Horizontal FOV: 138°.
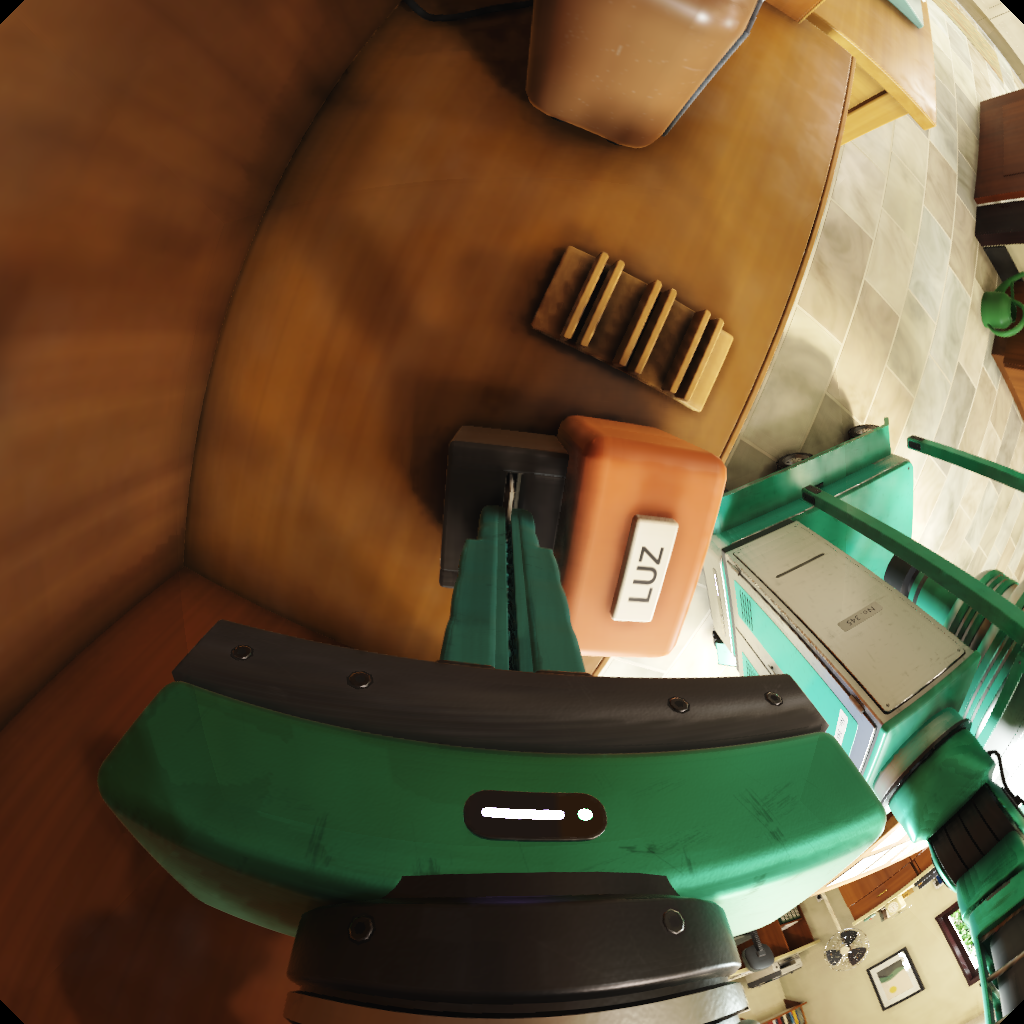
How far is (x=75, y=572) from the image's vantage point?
0.15m

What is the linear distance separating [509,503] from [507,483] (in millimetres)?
31

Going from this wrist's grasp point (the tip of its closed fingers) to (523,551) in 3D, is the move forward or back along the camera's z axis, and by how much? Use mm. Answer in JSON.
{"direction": "back", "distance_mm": 52}

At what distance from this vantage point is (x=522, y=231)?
0.22m

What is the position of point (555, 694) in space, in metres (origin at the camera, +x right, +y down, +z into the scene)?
(0.008, 0.033, 0.071)

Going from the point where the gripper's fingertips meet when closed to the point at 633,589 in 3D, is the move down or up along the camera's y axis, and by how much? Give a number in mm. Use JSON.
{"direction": "down", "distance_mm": 25}

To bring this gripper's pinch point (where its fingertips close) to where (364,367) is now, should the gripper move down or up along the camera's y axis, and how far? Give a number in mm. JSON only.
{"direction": "up", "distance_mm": 98}

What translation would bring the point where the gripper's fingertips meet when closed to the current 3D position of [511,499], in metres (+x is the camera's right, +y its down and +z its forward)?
(0.003, -0.014, -0.023)

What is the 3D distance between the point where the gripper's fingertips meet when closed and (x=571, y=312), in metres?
0.12

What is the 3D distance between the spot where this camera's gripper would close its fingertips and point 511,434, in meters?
0.06

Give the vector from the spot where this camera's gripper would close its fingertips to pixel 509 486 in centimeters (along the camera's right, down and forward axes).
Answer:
(0.3, -2.0, -1.5)

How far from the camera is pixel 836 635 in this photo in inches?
19.21

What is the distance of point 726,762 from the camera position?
0.06 m

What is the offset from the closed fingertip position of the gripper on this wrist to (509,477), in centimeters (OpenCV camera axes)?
(0.2, -2.6, 0.0)

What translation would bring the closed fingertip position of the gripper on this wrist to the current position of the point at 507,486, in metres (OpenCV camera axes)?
(0.001, -0.021, 0.003)

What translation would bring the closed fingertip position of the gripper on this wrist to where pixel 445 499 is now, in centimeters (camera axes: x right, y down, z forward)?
(-2.9, -1.5, 0.1)

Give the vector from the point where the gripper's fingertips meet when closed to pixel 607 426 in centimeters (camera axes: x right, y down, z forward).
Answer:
(5.2, -5.2, 0.0)

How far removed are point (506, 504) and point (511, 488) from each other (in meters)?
0.01

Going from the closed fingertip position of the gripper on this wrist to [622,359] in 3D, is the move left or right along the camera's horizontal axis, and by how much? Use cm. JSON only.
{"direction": "right", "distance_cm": 6.4}
